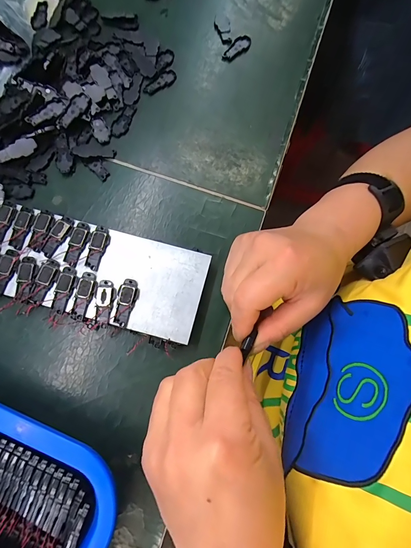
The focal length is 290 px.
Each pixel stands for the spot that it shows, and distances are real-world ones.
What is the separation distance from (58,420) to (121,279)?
125 mm

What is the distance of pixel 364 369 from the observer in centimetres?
20.2

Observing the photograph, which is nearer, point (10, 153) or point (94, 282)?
point (94, 282)

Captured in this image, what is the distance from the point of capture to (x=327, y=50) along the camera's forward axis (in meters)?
0.523

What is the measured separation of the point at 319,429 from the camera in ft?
0.660

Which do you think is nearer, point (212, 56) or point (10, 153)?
point (10, 153)

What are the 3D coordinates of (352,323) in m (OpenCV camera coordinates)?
(0.112, 0.038, 0.223)

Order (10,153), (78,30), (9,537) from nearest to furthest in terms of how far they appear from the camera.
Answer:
(9,537), (10,153), (78,30)

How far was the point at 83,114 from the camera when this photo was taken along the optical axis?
0.291 metres

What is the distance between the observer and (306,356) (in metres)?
0.243

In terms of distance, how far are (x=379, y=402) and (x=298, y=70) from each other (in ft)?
1.108

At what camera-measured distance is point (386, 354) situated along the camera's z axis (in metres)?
0.197

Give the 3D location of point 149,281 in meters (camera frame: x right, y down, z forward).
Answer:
(-0.049, 0.006, 0.252)

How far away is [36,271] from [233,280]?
0.168 metres

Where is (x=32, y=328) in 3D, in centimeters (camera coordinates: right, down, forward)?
(-15.1, 4.8, 25.5)

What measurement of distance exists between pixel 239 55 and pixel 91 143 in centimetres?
19.5

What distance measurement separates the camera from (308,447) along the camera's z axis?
200 mm

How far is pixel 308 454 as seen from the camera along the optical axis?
197mm

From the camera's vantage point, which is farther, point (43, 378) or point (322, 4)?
point (322, 4)

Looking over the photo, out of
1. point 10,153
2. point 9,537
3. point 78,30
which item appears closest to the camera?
point 9,537

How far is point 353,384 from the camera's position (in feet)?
0.663

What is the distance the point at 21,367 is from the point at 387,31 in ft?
2.196

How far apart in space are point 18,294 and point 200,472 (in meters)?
0.204
